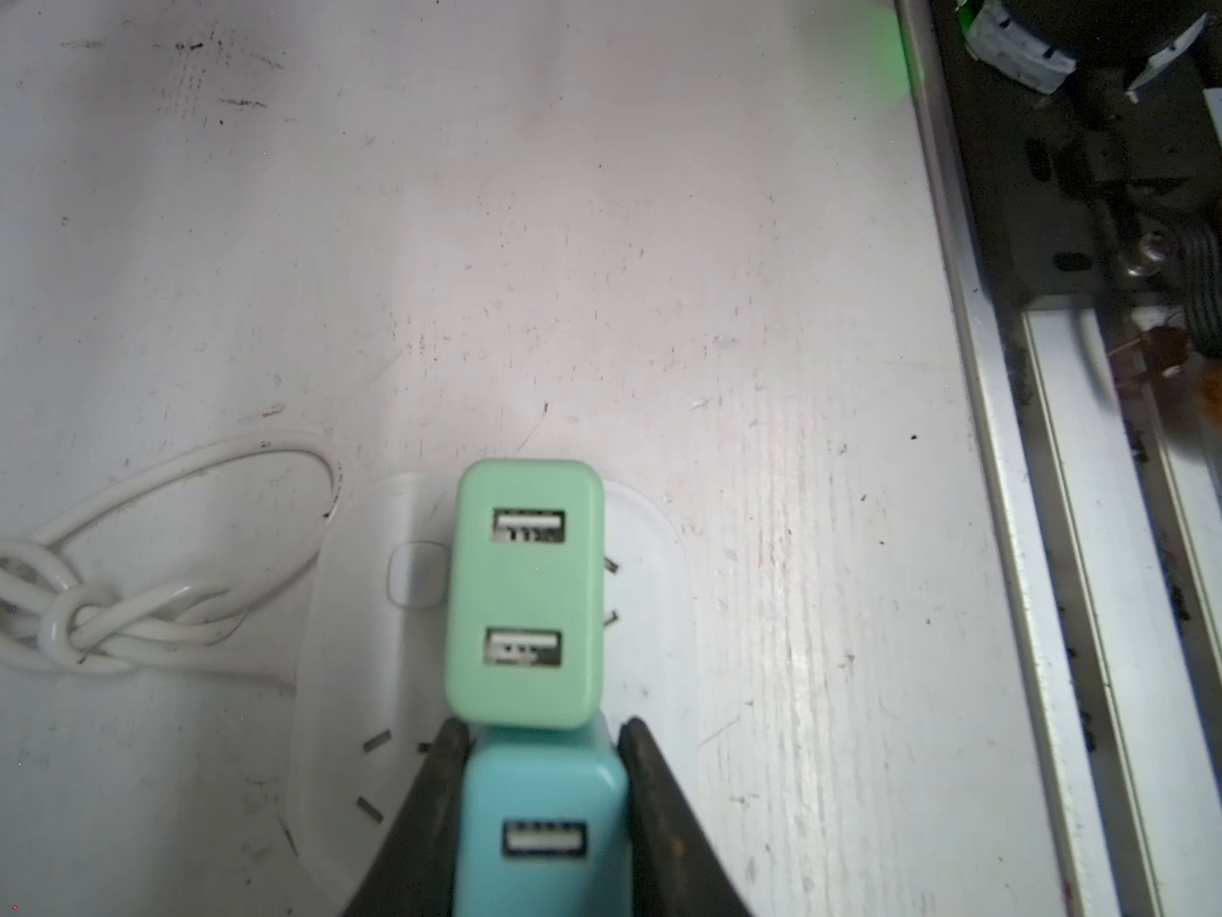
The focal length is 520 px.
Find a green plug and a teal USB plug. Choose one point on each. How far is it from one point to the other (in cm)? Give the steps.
Green plug: pixel (523, 591), depth ≈ 8.3 cm
Teal USB plug: pixel (542, 826), depth ≈ 7.6 cm
Difference across the image ≈ 3.1 cm
Depth difference = 8.3 − 7.6 = 0.7 cm
Distance = √(difference across the image² + depth difference²) = √(3.1² + 0.7²) = 3.2 cm
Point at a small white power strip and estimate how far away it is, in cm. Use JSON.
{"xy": [649, 635], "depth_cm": 15.2}
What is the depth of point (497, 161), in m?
0.19
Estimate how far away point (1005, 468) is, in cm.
15.6
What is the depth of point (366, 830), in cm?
14.6
